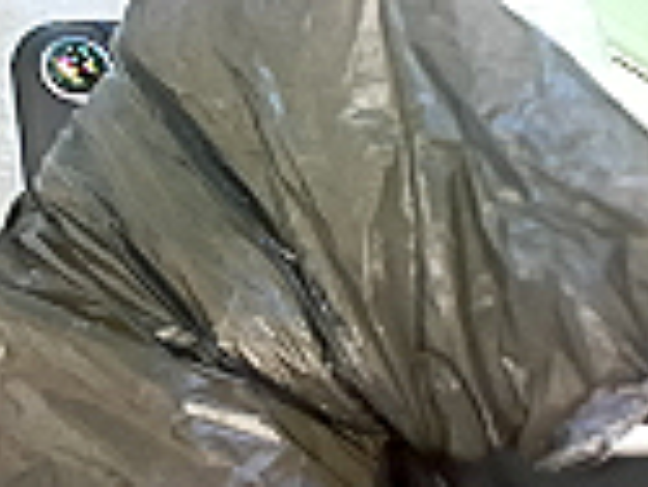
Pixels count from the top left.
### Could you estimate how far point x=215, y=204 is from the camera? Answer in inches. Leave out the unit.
5.8

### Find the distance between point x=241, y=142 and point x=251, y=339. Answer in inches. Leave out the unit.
2.3

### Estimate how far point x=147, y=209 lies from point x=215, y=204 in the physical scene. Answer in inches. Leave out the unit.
0.9

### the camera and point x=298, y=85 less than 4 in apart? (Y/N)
N.

